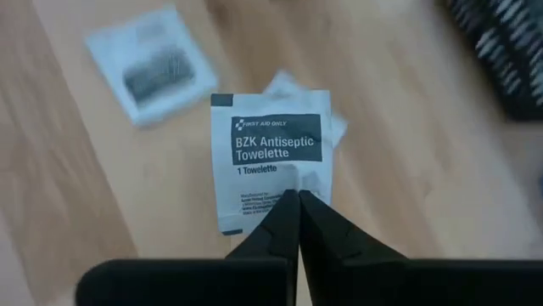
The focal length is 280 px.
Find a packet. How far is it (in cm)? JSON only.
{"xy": [272, 149], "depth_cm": 11.2}
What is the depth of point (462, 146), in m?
0.203
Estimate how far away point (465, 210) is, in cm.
19.5
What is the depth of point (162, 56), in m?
0.155
